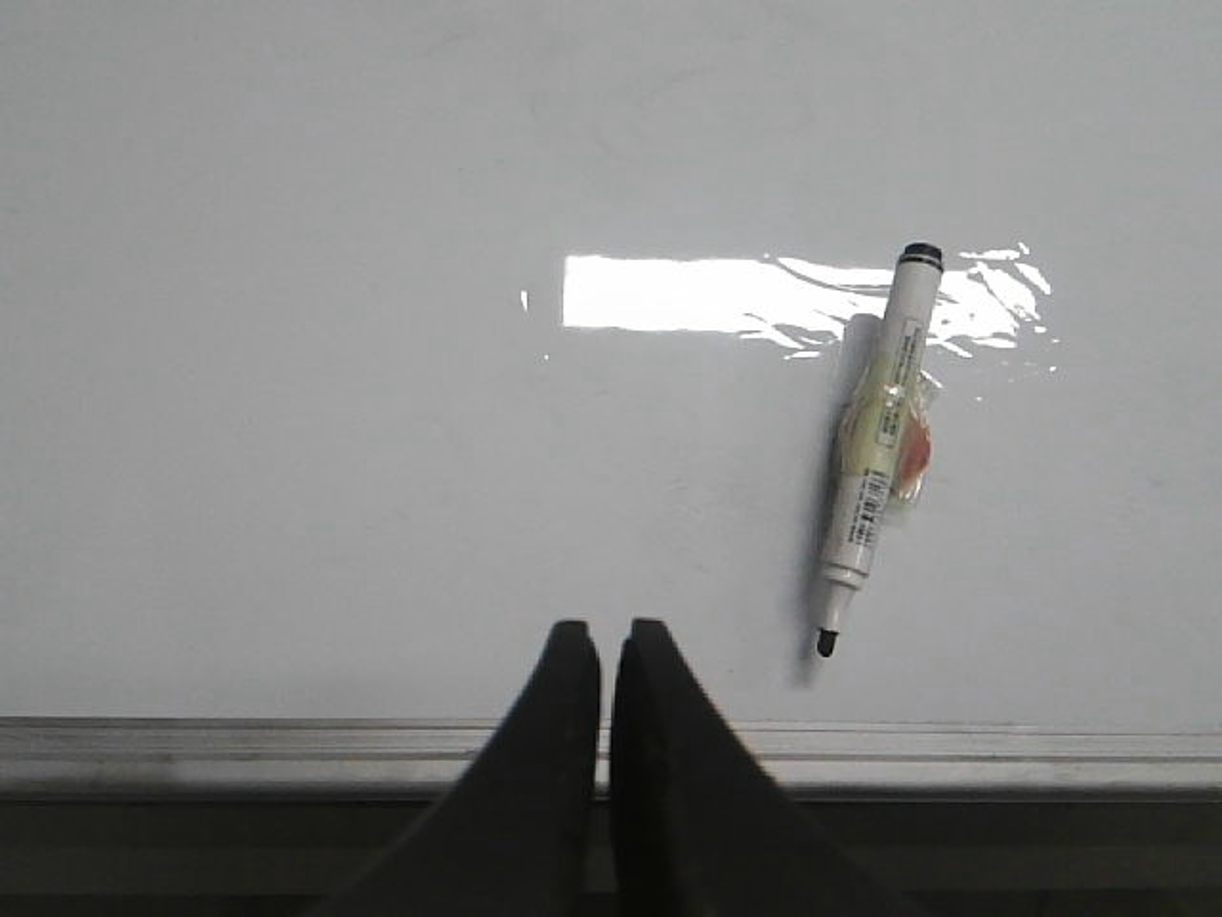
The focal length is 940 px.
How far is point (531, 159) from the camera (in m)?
0.339
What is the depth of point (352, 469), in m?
0.293
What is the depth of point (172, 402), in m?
0.294
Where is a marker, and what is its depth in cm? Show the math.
Location: (875, 425)
Endpoints: (819, 621), (929, 245)
Apparent size = sqrt((929 - 819)^2 + (621 - 245)^2) = 392 px
Real size: about 12.5 cm
Distance from the camera = focal length * real size / apparent size = 940 * 12.5 / 392 = 30.0 cm
